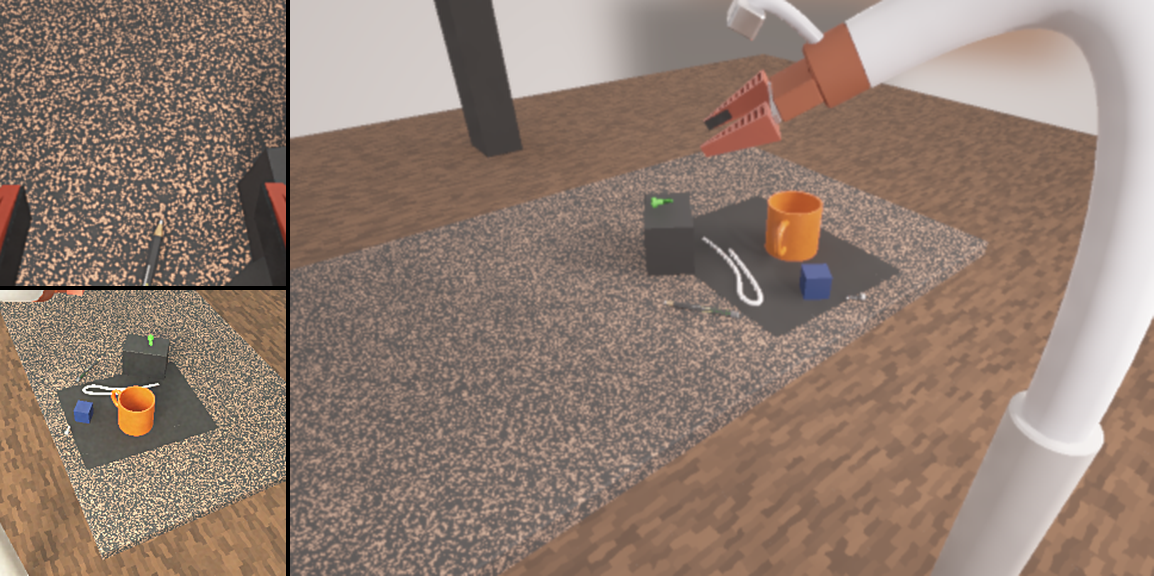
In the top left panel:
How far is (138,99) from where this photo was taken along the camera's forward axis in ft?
1.39

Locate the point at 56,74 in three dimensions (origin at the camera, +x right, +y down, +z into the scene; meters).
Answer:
(-0.087, -0.068, 0.427)

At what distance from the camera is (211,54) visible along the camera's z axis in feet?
1.49

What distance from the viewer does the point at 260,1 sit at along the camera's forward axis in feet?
1.62

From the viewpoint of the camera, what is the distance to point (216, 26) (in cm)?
47.0

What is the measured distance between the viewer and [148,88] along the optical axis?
1.406 ft

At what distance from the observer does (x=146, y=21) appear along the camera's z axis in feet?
1.52

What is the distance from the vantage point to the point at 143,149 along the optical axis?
15.76 inches

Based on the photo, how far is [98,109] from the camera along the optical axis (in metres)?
0.41

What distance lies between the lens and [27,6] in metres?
0.46
